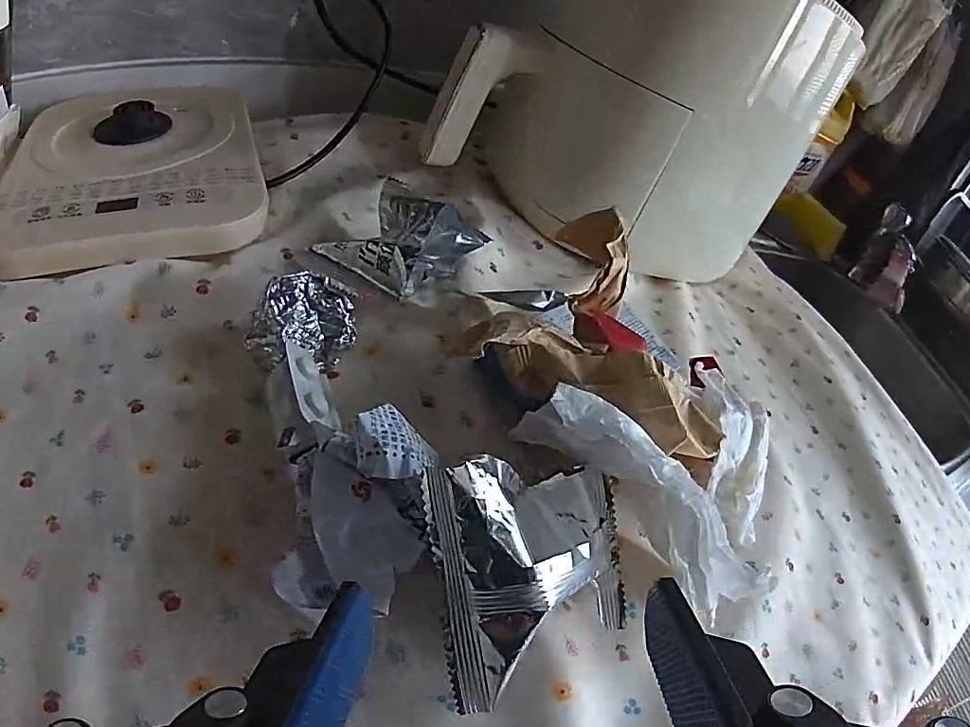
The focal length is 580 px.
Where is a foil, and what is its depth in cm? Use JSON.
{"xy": [423, 238], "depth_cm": 25.4}
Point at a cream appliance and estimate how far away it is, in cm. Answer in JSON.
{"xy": [682, 66], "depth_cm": 28.0}
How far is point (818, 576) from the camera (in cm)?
27.8
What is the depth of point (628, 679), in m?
0.207
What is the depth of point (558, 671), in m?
0.191
